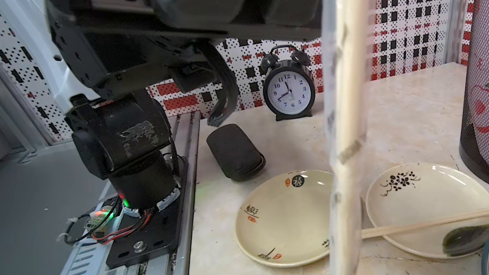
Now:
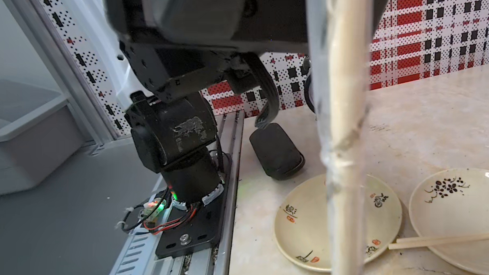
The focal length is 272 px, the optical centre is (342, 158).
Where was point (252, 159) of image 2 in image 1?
[210, 161]
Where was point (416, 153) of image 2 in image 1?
[373, 150]
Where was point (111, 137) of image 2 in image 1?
[45, 142]
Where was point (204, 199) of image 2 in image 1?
[159, 205]
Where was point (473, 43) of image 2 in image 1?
[425, 46]
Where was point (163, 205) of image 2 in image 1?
[113, 213]
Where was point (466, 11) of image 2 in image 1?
[417, 16]
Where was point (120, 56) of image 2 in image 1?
[56, 56]
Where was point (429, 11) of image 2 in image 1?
[384, 15]
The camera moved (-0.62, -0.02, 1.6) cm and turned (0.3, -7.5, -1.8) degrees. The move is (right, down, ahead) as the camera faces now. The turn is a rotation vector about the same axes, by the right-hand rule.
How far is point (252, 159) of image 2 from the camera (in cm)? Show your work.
Match in image 1: (210, 161)
Lens distortion: small
Corrected for the turn = (210, 161) rotated by (-0.3, 7.5, 1.8) degrees = (252, 159)
Disparity in x = 252 − 252 = 0 px, too small to triangulate
Estimated depth ≈ 47.7 cm
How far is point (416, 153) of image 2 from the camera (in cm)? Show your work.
Match in image 1: (373, 150)
Lens distortion: small
Corrected for the turn = (373, 150) rotated by (-0.3, 7.5, 1.8) degrees = (410, 153)
Disparity in x = 410 − 416 = -6 px, too small to triangulate
Estimated depth ≈ 43.8 cm
